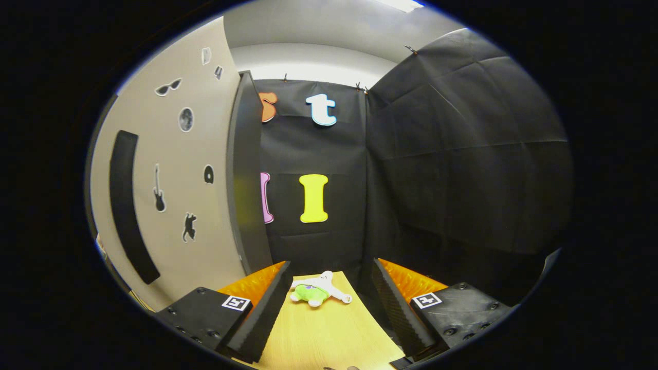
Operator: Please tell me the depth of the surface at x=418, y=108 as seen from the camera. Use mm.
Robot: 575 mm
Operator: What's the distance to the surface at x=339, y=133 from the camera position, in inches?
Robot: 36.3 in
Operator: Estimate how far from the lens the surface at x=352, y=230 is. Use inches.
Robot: 38.3 in
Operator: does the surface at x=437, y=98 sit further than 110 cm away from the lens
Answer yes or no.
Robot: no
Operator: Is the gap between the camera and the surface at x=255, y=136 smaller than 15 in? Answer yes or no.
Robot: no
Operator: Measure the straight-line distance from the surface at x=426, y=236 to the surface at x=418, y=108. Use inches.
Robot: 24.9 in
